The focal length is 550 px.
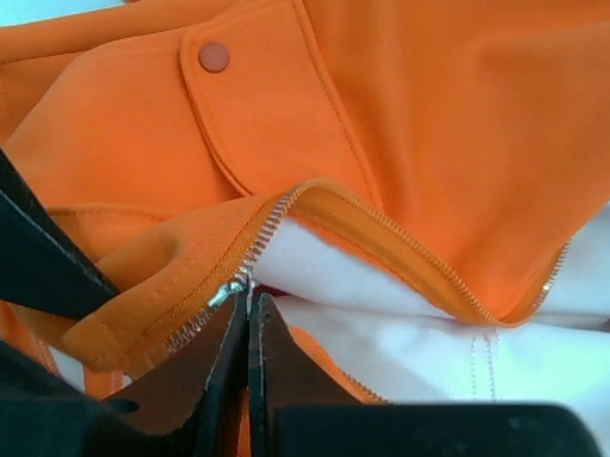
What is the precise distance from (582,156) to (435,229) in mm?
75

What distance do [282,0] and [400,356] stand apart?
19.5 centimetres

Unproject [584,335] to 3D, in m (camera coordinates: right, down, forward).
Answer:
(0.140, 0.054, 0.282)

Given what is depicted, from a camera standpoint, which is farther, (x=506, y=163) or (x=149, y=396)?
(x=506, y=163)

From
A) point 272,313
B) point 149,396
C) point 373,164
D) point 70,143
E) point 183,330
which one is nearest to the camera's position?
point 149,396

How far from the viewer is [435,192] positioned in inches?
11.08

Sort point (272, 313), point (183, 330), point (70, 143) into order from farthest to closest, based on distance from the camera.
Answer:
point (70, 143) > point (183, 330) > point (272, 313)

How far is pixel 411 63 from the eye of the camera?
0.284 m

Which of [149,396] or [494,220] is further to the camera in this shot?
[494,220]

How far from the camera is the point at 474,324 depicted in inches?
11.05

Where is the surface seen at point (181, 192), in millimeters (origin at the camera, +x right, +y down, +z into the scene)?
(-59, -17, 259)

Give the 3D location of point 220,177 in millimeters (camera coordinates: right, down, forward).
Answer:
(-41, -25, 265)

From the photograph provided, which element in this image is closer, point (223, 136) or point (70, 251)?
point (70, 251)

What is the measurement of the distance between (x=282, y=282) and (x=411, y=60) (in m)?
0.132

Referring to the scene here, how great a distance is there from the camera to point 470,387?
0.271m

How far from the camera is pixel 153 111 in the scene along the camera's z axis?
26.0 centimetres

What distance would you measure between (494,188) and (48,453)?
27.6 cm

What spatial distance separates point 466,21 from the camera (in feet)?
0.989

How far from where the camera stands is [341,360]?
272 mm

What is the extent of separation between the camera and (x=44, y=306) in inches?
6.88

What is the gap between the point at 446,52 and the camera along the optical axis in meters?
0.299

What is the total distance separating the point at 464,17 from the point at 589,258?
143mm

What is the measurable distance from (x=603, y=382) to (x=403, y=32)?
0.198 metres
